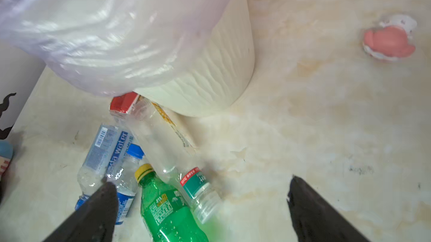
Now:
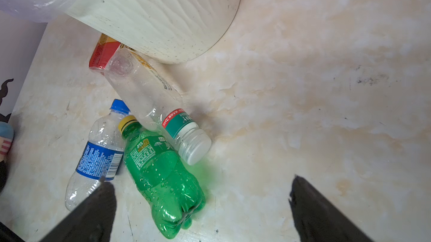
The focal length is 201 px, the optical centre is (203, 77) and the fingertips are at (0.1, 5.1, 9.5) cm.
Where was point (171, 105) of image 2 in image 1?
[189, 163]
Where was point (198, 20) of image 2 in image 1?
[221, 94]
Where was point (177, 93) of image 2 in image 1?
[193, 148]
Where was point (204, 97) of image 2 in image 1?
[216, 155]
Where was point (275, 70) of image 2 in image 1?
[281, 143]
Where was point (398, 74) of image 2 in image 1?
[381, 169]
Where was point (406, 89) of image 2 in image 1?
[387, 184]
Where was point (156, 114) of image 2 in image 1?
[175, 171]
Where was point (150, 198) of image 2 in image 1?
out of view
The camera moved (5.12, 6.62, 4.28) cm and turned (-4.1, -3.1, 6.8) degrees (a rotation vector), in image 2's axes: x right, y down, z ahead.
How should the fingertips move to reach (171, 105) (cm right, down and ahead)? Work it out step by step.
In image 1: (189, 163)
Lens distortion: small, but non-square pixels can throw off triangulation
Depth ≈ 27.4 cm
Right of the camera ≈ -4.4 cm
Down from the camera ≈ 3.5 cm
Offset = (right, down, depth) - fingertips = (-4.4, 3.5, 27.4) - (0.1, 5.1, 9.5) = (-4.5, -1.6, 17.9) cm
Would closing now pinch that exact spot? no
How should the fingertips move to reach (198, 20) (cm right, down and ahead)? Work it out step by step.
In image 1: (221, 94)
Lens distortion: small, but non-square pixels can throw off triangulation
Depth ≈ 25.3 cm
Right of the camera ≈ -0.7 cm
Down from the camera ≈ -6.8 cm
Offset = (right, down, depth) - fingertips = (-0.7, -6.8, 25.3) - (0.1, 5.1, 9.5) = (-0.8, -11.9, 15.8) cm
Would closing now pinch that exact spot? no
